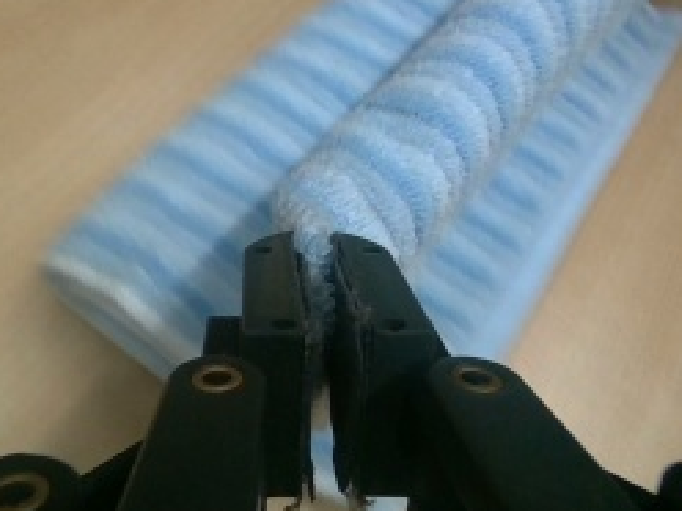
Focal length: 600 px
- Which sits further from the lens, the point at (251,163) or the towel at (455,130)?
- The point at (251,163)
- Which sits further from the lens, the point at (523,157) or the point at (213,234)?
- The point at (523,157)
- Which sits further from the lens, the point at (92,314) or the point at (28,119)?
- The point at (28,119)
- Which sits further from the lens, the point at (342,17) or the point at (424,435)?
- The point at (342,17)
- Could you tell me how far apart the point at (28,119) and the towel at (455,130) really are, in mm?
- About 141 mm
